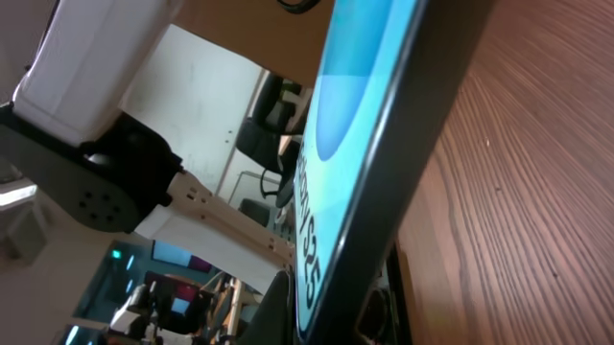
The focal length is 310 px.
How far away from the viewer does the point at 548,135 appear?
31.4cm

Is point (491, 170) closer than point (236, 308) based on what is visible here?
Yes

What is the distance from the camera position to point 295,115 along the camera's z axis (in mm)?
2351

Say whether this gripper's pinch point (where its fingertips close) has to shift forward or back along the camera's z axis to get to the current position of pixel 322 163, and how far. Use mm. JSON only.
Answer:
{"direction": "back", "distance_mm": 29}

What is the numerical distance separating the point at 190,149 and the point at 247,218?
3241mm

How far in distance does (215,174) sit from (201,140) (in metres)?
0.411

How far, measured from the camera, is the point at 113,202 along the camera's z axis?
25.0cm

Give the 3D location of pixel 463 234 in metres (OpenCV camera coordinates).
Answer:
(0.193, 0.076, 0.375)

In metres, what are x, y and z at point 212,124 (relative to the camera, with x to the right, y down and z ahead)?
(-0.969, -0.502, 3.291)

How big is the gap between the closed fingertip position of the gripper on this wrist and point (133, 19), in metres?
0.196

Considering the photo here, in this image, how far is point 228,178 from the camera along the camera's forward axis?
3524 millimetres

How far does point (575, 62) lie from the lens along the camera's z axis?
313mm

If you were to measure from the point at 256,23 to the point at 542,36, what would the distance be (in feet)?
1.706

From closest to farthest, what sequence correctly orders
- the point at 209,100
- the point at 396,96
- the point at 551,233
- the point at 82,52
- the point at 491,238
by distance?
1. the point at 396,96
2. the point at 82,52
3. the point at 551,233
4. the point at 491,238
5. the point at 209,100

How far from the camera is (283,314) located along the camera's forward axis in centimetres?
6.6

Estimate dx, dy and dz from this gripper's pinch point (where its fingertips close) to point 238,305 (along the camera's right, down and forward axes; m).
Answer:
(-0.308, 0.594, 1.361)

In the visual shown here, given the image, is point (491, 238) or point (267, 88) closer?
point (491, 238)

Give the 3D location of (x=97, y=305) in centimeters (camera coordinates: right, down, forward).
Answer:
(-244.7, 158.6, 364.6)

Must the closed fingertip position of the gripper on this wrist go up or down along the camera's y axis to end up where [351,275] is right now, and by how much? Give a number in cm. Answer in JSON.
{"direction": "up", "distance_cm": 2.0}

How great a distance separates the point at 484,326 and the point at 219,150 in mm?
3299

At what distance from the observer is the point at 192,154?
11.063 ft

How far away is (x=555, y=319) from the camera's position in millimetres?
257

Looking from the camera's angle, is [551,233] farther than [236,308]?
No

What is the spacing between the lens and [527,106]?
34.8 centimetres

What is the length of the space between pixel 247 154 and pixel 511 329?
286.7 centimetres

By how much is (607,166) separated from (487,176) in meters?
0.116

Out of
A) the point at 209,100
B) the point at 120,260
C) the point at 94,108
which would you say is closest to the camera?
the point at 94,108
